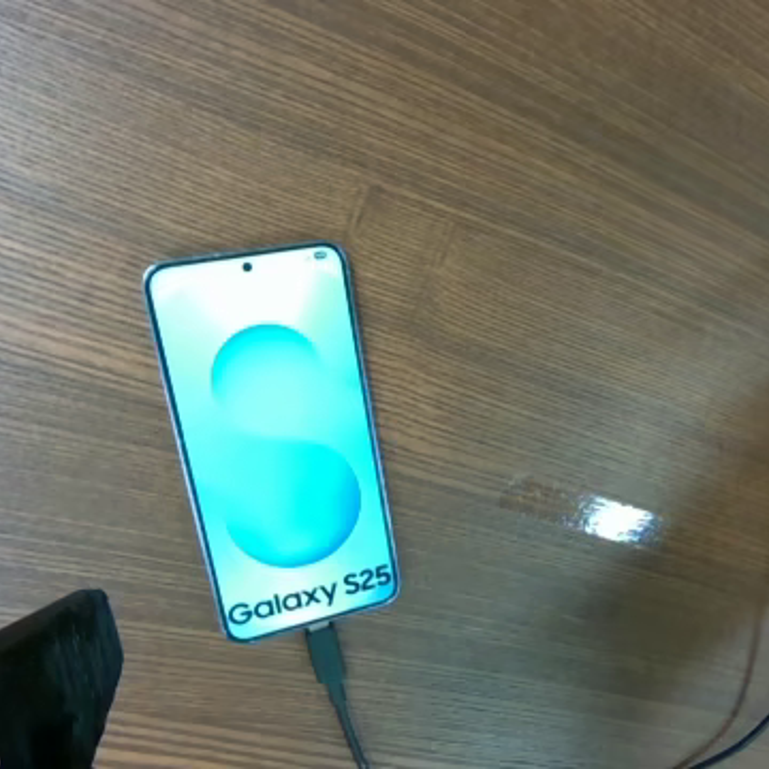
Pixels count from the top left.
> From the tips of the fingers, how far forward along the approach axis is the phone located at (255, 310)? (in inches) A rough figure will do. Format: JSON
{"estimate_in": 6}
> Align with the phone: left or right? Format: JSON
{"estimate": "left"}
